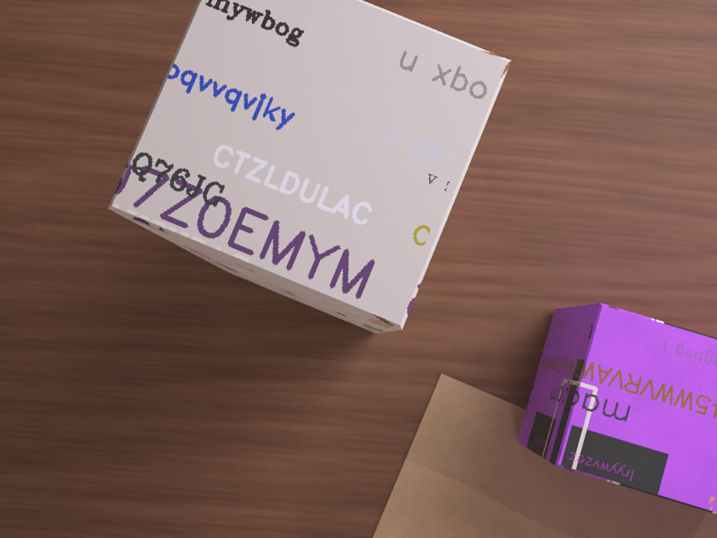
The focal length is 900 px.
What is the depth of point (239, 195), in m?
0.206
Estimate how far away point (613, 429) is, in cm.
33.3
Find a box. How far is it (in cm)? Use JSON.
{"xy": [312, 149], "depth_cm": 20.6}
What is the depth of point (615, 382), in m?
0.334
